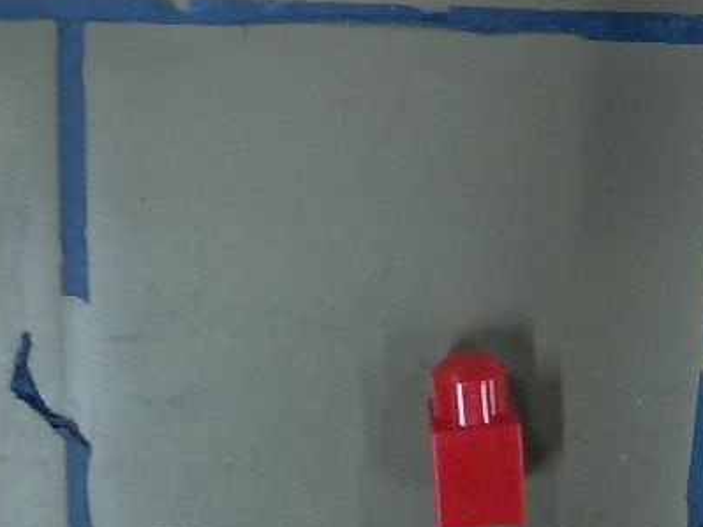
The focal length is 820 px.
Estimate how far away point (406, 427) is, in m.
0.31
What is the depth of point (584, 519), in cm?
31.7
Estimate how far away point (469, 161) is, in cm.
29.1
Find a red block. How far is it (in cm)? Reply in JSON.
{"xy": [476, 430], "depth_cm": 27.9}
